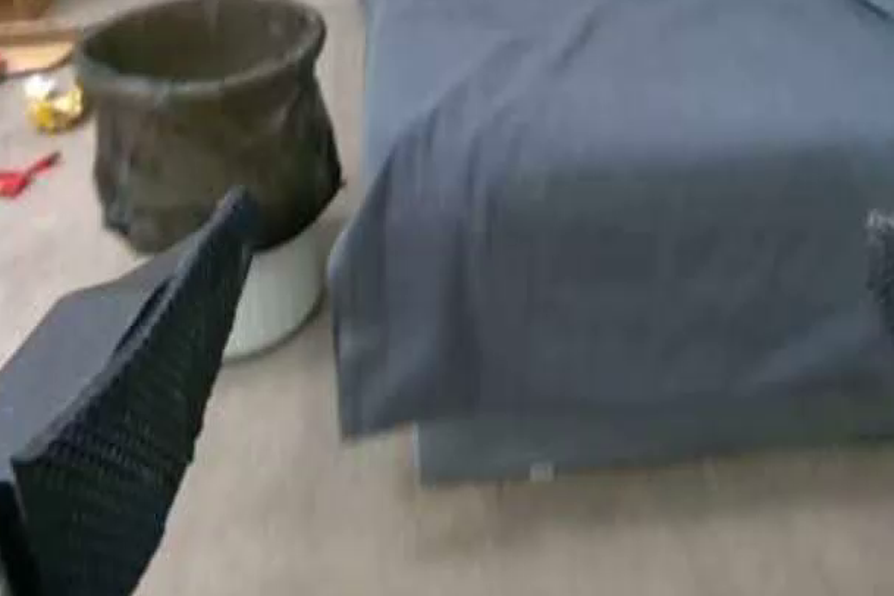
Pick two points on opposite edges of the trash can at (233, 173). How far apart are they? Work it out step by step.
True span ≈ 24.3 cm
Edge pixels: (98, 194), (337, 157)
Span in the image = √((337 - 98)² + (194 - 157)²) = 242 px
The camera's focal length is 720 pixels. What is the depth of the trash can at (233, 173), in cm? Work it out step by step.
Distance = focal length × true span / span in the image = 720 × 24.3 / 242 = 72.3 cm
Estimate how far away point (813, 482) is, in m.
0.683
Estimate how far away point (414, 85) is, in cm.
57.6
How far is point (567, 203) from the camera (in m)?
0.536
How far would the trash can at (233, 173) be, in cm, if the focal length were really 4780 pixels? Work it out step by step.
Distance = focal length × true span / span in the image = 4780 × 24.3 / 242 = 480.0 cm
